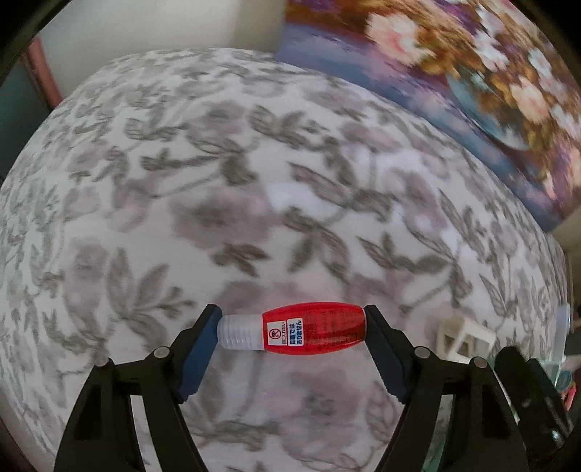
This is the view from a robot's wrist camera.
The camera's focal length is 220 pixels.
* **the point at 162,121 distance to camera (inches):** 7.2
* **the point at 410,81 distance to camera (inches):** 7.7
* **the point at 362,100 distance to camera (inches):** 8.7
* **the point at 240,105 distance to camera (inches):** 7.7
